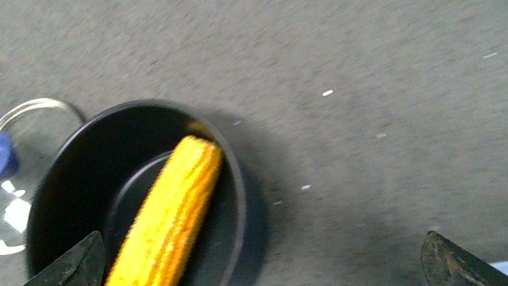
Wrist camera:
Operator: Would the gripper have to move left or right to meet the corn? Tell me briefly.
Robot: Going by the photo, left.
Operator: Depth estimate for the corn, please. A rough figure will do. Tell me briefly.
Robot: Looks like 11 inches.
